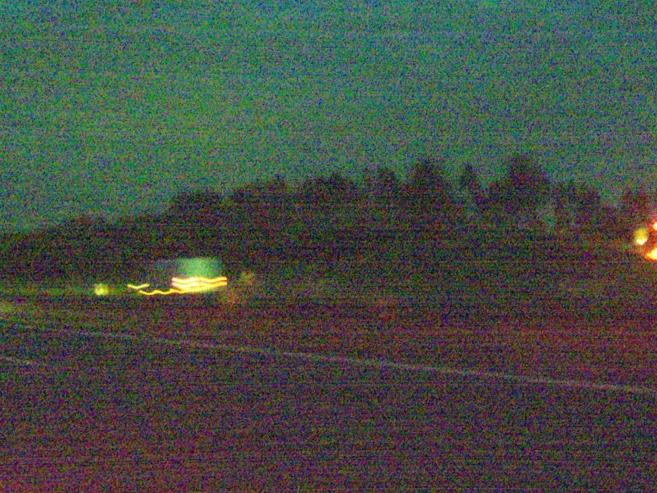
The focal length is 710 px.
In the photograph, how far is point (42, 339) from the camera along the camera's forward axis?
19891mm

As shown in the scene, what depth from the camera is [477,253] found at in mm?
46230

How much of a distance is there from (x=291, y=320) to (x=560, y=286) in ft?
71.8

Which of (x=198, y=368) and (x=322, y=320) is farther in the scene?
(x=322, y=320)

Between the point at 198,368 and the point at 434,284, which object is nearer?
the point at 198,368

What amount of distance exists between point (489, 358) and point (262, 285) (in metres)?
47.0

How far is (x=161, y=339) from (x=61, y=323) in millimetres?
8812

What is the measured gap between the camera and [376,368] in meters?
11.2

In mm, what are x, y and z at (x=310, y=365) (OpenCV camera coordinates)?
(-267, 1921, 11907)

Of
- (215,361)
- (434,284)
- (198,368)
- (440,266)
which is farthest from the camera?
(440,266)

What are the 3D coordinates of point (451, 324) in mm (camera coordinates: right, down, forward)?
(2222, 1356, 12497)

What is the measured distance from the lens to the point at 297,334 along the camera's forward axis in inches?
627

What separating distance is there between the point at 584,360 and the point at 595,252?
3107 centimetres

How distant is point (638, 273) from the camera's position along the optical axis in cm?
3233

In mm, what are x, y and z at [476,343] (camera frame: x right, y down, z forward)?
(2561, 1625, 11963)

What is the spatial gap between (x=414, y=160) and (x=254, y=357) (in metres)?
44.7

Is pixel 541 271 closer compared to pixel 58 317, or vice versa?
pixel 58 317

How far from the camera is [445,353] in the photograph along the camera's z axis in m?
12.3

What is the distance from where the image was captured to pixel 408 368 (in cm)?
1107

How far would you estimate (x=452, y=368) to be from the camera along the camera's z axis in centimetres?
1081

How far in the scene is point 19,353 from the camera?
52.7 ft

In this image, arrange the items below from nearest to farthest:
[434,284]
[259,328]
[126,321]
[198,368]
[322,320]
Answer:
1. [198,368]
2. [322,320]
3. [259,328]
4. [126,321]
5. [434,284]

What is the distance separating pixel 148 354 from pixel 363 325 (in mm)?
4417
